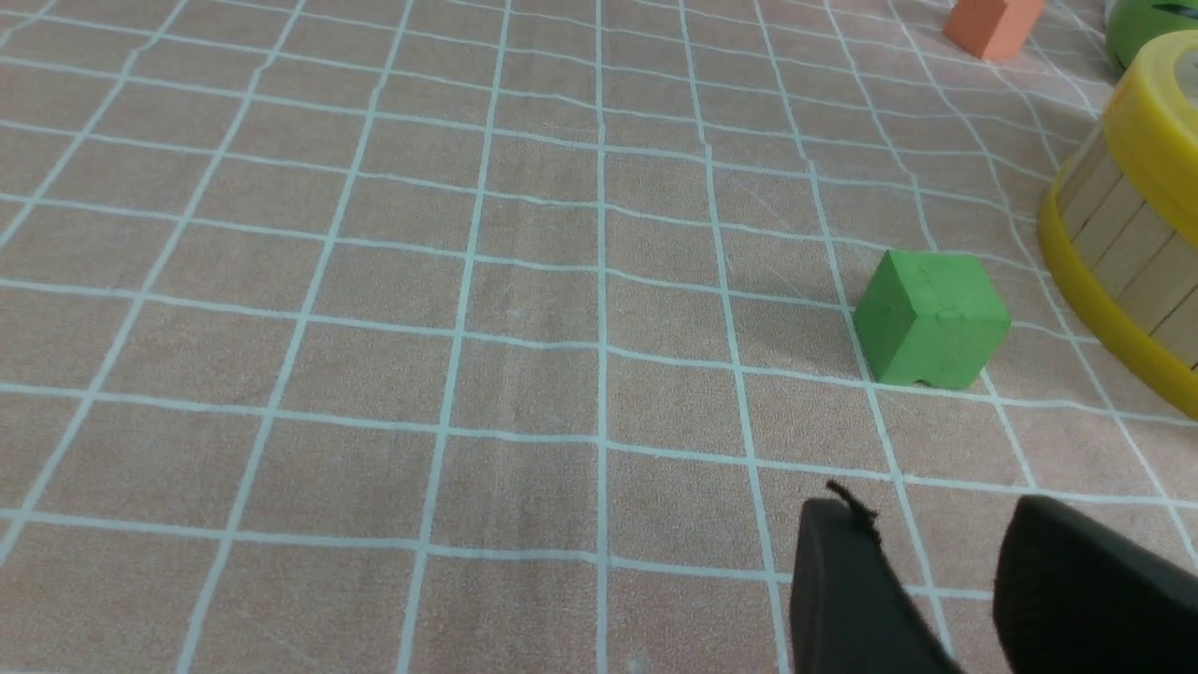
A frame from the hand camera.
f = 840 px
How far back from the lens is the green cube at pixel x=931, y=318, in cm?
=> 26.2
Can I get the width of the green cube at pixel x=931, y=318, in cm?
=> 5.2
